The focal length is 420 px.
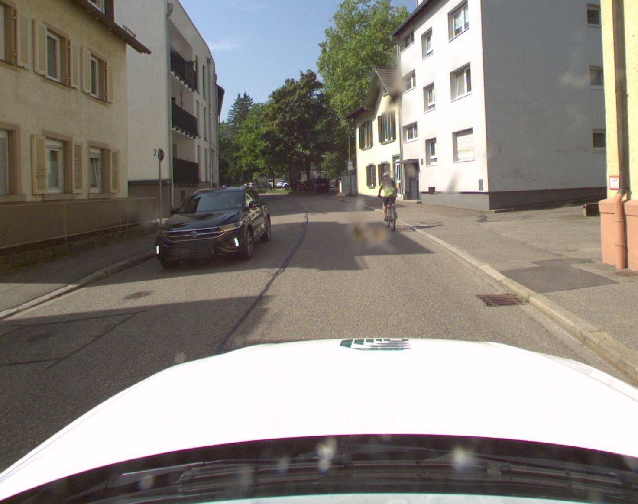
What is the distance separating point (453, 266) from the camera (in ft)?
23.7

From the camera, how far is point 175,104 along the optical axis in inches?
994

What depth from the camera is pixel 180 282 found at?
7.57m

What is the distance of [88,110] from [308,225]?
7.61 meters

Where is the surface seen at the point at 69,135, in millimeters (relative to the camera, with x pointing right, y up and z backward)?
(-6841, 3282, -12240)

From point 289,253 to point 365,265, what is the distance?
221cm

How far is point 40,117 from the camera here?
36.0 ft

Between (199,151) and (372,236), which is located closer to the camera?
(372,236)

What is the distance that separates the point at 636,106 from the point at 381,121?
77.2 ft

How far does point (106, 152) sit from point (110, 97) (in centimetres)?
183

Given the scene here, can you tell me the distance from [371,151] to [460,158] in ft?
42.1

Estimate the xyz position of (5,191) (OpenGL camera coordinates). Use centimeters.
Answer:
(-696, 143, -1030)

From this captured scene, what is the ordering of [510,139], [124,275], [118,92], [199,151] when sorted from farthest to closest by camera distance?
[199,151] → [510,139] → [118,92] → [124,275]

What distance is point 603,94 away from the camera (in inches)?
226

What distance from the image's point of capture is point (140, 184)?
2074 cm

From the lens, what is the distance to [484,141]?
628 inches

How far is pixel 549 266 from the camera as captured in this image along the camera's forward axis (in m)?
6.29

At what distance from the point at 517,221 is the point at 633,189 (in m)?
7.98

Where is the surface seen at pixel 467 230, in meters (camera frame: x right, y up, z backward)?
(4.23, 0.60, -11.52)

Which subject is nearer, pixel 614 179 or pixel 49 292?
pixel 614 179

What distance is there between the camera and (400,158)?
80.5 feet

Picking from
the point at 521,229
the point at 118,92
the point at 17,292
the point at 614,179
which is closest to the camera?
the point at 614,179

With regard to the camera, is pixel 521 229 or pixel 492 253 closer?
pixel 492 253
